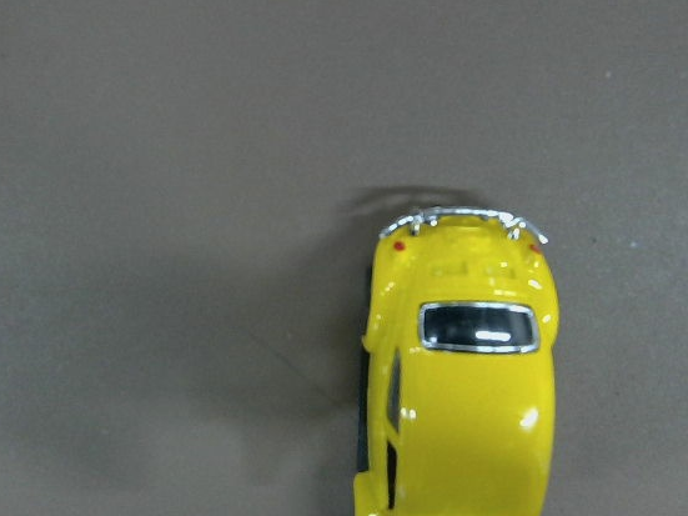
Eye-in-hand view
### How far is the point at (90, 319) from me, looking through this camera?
15.8 centimetres

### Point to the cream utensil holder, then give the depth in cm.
I don't see any cream utensil holder in this image.

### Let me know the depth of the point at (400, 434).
12.7 centimetres

